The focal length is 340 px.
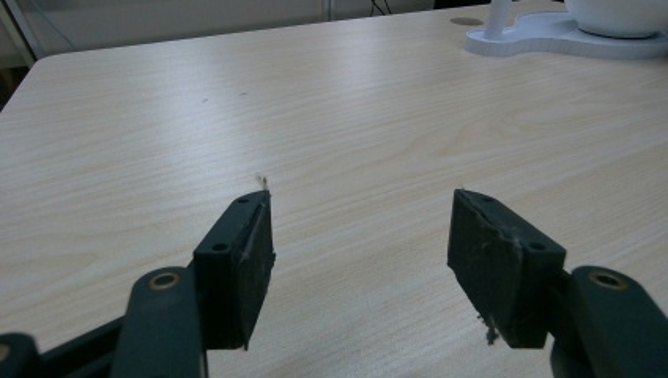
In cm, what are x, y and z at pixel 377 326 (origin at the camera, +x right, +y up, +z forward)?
(1.7, -5.3, 13.2)

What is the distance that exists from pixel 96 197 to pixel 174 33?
141.0cm

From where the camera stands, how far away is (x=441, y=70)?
1.164ft

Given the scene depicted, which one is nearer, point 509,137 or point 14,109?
point 509,137

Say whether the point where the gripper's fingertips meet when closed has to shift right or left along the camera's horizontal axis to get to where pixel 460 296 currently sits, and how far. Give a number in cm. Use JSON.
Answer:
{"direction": "right", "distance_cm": 4.3}

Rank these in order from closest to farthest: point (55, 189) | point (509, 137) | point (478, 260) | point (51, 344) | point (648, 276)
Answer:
1. point (478, 260)
2. point (51, 344)
3. point (648, 276)
4. point (55, 189)
5. point (509, 137)

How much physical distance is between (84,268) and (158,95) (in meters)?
0.191

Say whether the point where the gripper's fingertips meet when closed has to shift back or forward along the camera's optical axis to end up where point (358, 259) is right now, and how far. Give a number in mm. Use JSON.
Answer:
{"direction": "forward", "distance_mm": 45}

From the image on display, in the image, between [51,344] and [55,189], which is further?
[55,189]

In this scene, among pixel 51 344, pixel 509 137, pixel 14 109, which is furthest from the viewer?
pixel 14 109

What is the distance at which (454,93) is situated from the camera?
0.310 metres

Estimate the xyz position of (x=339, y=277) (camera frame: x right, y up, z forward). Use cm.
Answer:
(0.2, -3.9, 15.0)

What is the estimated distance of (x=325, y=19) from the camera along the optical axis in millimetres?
1542

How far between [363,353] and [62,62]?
432 mm

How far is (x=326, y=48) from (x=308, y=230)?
0.303 meters

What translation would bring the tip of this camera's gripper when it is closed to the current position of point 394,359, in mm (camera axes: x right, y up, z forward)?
(12, -54, 9)

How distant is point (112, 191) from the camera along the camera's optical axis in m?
0.195

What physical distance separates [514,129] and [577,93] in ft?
0.375

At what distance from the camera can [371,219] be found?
17.9 cm

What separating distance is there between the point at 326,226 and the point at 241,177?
2.61 inches

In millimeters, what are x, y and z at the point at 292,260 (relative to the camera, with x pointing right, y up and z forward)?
(-19, -33, 157)

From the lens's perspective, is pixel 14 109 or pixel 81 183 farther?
pixel 14 109

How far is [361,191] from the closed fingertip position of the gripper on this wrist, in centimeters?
8.5

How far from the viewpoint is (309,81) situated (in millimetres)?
327

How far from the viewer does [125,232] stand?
0.169 metres

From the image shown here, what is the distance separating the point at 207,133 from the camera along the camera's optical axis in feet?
0.813

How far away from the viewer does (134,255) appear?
0.519 feet
